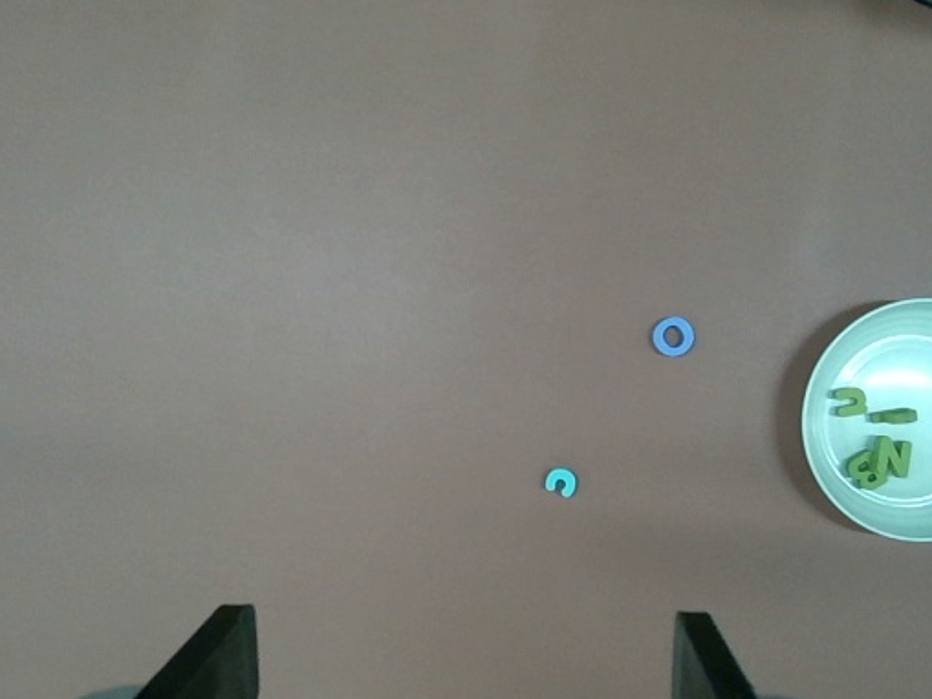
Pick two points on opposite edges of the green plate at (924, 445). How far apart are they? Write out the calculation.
Real span ~ 19.8 cm
Edges: (924, 299), (924, 540)
Span in pixels = 540 - 299 = 241 px
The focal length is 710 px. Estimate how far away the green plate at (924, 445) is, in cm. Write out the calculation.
Depth = focal length * real span / span in pixels = 710 * 19.8 / 241 = 58.3 cm
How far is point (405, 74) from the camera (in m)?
0.60
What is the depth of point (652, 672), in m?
0.61
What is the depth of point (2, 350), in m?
0.61
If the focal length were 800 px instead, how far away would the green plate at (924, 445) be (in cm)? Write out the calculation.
Depth = focal length * real span / span in pixels = 800 * 19.8 / 241 = 65.7 cm
